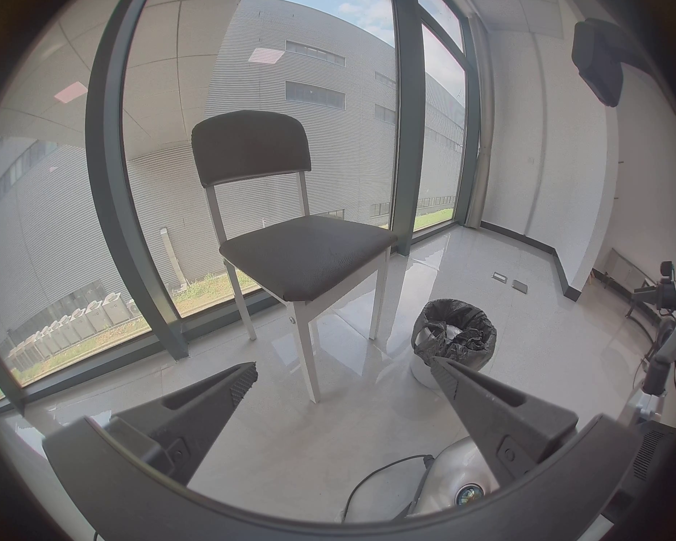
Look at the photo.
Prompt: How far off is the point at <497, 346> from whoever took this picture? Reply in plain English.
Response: The depth at the point at <497, 346> is 25.2 inches.

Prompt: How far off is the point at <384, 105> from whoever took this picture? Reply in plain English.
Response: The depth at the point at <384, 105> is 35.9 inches.

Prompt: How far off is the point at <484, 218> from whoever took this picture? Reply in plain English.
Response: The depth at the point at <484, 218> is 84.9 inches.

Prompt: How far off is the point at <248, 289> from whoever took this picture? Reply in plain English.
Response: The depth at the point at <248, 289> is 34.7 inches.

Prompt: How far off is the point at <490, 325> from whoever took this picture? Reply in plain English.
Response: The depth at the point at <490, 325> is 17.8 inches.

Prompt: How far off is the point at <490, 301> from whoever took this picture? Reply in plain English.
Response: The depth at the point at <490, 301> is 35.4 inches.

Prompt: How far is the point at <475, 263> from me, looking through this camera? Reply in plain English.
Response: Seen from the camera, the point at <475, 263> lies at a depth of 50.7 inches.

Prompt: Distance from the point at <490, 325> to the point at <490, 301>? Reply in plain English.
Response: The direct distance between the point at <490, 301> and the point at <490, 325> works out to 24.5 inches.

